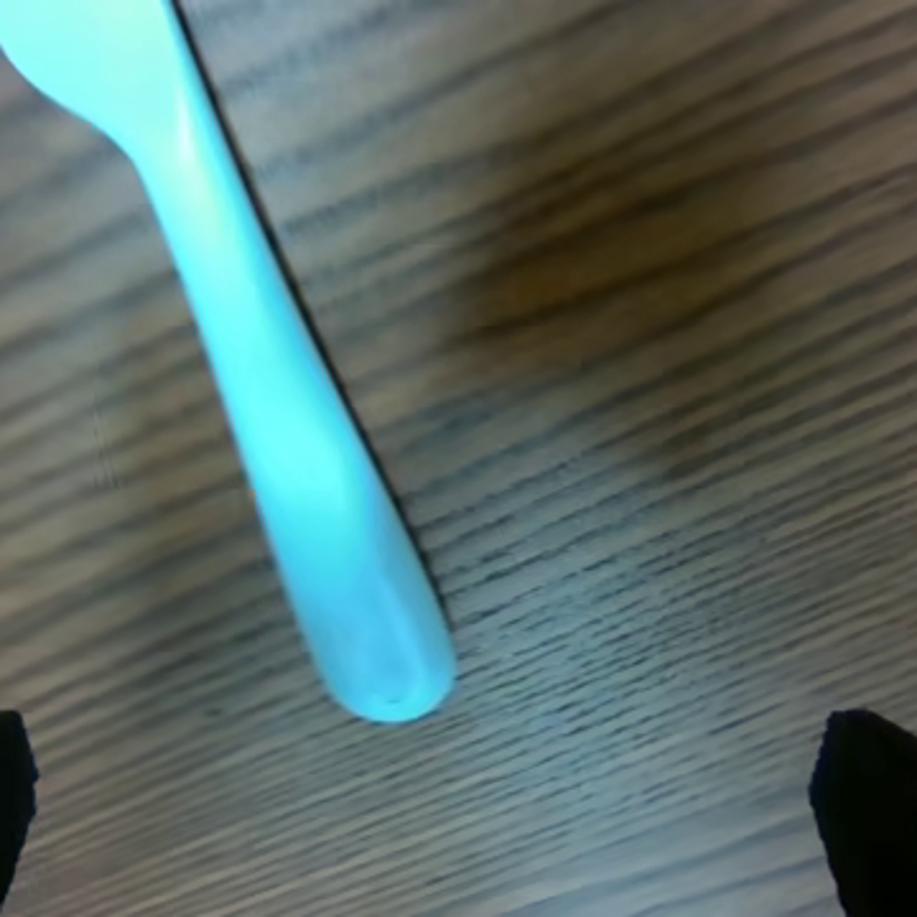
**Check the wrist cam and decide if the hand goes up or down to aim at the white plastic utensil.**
up

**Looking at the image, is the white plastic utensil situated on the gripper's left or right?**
left

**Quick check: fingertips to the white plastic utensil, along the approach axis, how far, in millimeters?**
approx. 42 mm

